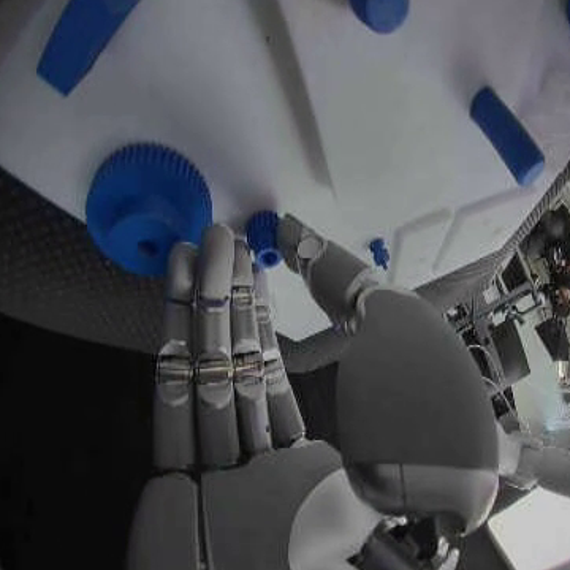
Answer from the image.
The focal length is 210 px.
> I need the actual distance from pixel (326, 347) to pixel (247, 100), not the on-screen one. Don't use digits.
four hundred thirty-eight millimetres
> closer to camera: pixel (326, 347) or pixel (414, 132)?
pixel (414, 132)
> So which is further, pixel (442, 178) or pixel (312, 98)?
pixel (442, 178)
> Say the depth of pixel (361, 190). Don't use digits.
one hundred fourteen millimetres
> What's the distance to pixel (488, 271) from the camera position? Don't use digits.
three hundred thirty millimetres
